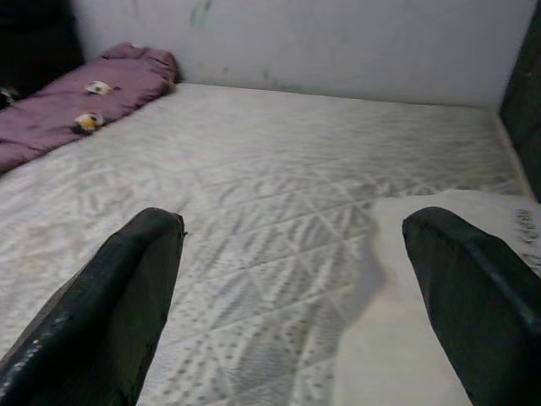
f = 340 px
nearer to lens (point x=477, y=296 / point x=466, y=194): Point x=477, y=296
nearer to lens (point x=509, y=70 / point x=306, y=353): Point x=306, y=353
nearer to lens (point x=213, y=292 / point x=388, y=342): Point x=388, y=342
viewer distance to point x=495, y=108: 1077 millimeters
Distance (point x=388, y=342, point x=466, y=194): 281 millimeters
